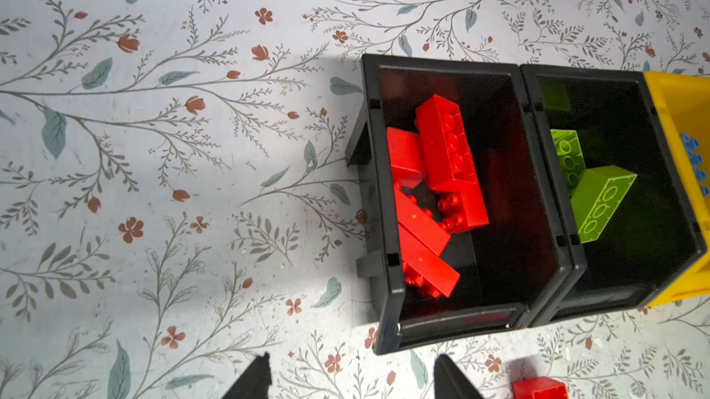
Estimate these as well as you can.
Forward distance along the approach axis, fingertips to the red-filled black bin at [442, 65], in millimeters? Estimated 142 mm.
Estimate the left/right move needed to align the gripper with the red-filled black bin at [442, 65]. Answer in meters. From here, 0.063 m right.
